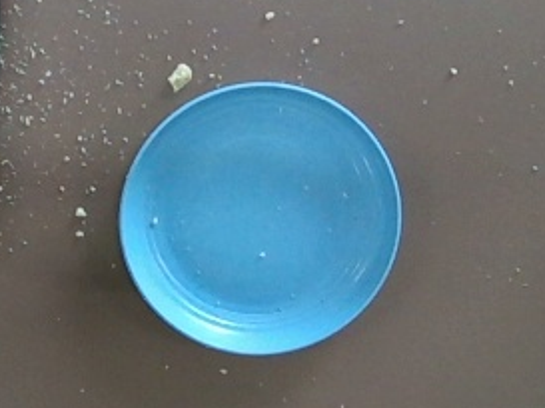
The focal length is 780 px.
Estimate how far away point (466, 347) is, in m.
0.587
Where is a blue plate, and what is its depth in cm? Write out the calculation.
Position in the image: (260, 203)
Opposite edges: (120, 218), (400, 218)
Span in the image = 400 - 120 = 280 px
Physical span ≈ 19.6 cm
Depth = focal length · physical span / span in the image = 780 · 19.6 / 280 = 54.6 cm
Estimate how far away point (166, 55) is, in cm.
54.0
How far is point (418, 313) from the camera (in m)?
0.581
